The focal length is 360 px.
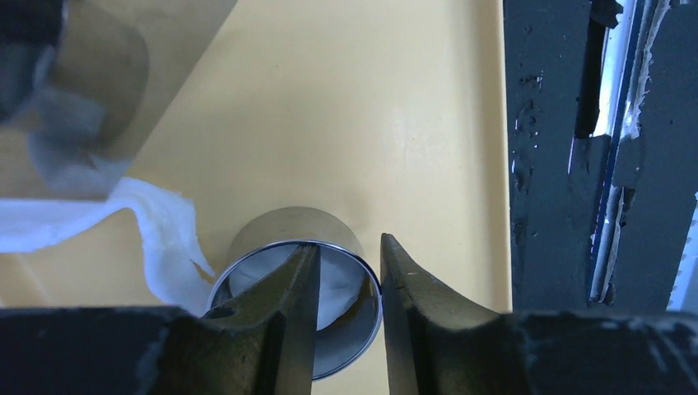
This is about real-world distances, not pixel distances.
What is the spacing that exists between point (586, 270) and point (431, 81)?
141 millimetres

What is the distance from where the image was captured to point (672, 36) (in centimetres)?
15.4

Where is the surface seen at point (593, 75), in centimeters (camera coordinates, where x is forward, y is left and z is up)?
(15.7, -10.7, 5.5)

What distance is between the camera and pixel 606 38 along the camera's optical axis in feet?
0.50

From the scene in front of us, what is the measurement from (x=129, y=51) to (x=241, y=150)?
5.2cm

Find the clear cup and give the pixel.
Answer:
(289, 225)

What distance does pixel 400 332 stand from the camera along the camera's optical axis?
0.315 ft

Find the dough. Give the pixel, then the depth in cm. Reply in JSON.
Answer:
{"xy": [160, 226], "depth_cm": 15.3}

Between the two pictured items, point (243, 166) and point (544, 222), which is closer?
point (243, 166)

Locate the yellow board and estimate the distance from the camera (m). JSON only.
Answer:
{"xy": [370, 108], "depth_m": 0.148}

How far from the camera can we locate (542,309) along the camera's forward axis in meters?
0.20

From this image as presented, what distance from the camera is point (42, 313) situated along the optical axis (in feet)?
0.11

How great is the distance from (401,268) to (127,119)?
0.12m

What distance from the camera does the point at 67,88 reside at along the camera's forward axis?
12.7 centimetres

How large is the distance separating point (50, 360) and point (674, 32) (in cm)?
22.3

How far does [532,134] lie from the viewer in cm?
16.4

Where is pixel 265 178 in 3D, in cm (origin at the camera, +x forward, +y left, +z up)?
(15.3, 3.9, 0.8)

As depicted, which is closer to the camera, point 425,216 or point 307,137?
point 307,137

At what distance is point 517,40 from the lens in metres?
0.15

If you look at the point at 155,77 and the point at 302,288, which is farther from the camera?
the point at 155,77
